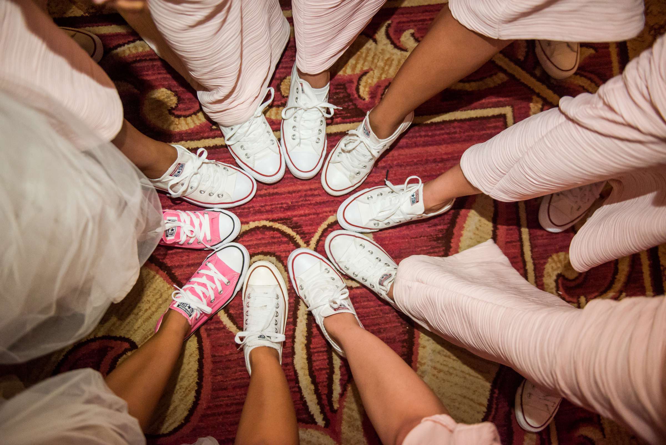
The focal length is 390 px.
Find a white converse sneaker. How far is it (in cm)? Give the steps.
Position in the image: (264, 310)
Opposite edges: (250, 373), (266, 261)
Apparent span = sqrt((266 - 250)^2 + (373 - 261)^2) = 113 px
Physical span ≈ 24.0 cm
Depth = focal length * physical span / apparent span = 390 * 24.0 / 113 = 82.8 cm
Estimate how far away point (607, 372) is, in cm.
44.1
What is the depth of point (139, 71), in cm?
88.4
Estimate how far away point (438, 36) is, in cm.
60.0
